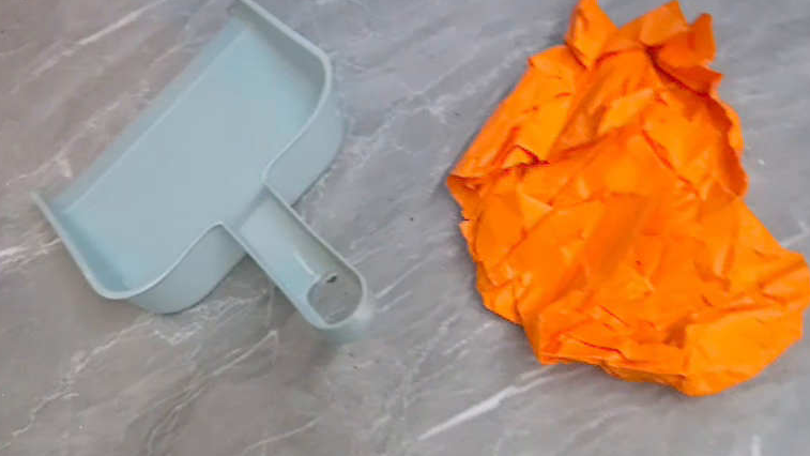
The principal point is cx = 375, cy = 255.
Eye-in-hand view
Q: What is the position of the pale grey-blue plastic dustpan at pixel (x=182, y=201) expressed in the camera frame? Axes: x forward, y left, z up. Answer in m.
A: 0.301, 0.072, 0.018
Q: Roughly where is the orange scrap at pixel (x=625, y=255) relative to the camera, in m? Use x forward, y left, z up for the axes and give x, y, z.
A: 0.197, -0.074, -0.002
